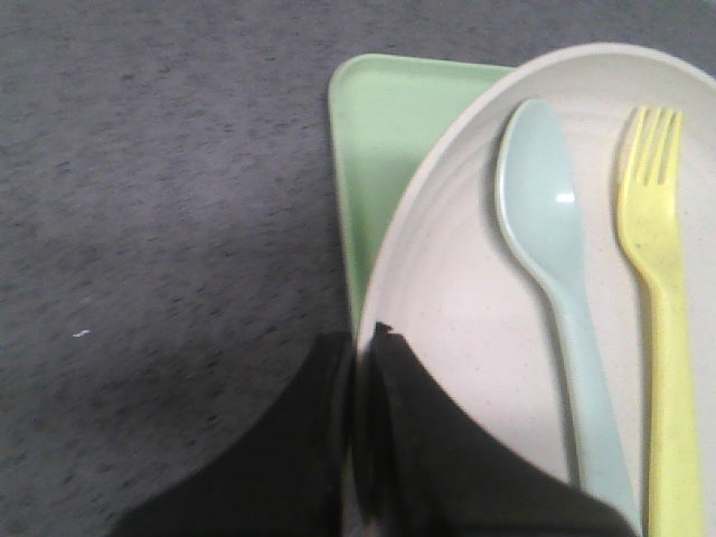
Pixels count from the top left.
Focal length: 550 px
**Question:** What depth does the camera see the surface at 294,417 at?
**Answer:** 8.3cm.

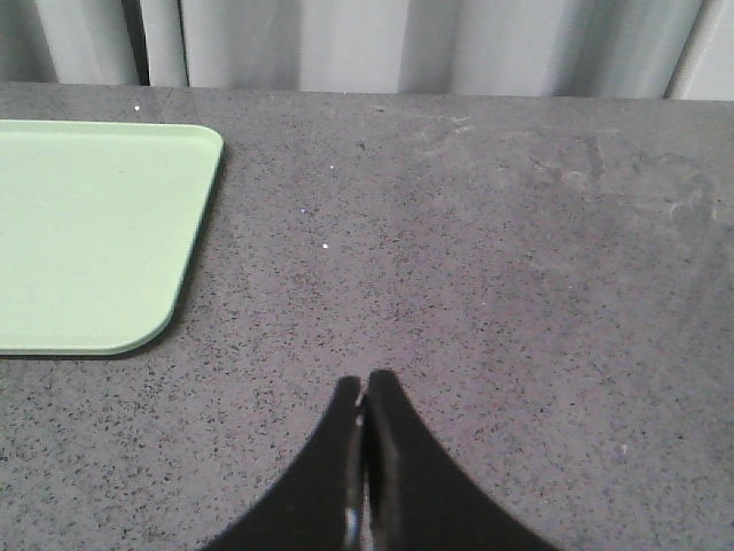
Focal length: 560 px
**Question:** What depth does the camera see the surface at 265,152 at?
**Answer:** 52.9cm.

